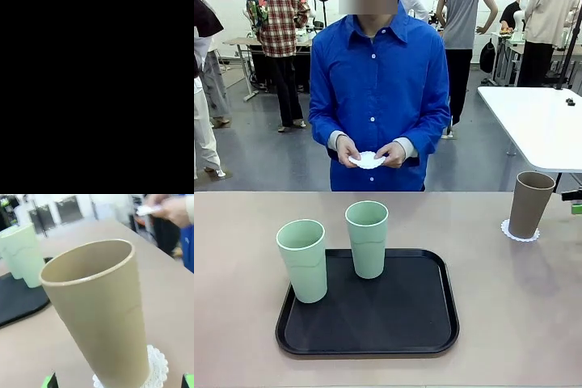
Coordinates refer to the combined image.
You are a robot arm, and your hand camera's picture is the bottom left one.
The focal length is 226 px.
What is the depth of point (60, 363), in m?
0.324
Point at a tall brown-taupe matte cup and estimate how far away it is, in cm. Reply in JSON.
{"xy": [99, 324], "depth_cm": 18.0}
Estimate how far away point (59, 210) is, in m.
3.792
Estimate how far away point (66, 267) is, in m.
0.220
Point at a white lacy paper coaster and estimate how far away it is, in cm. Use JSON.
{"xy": [155, 376], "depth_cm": 26.4}
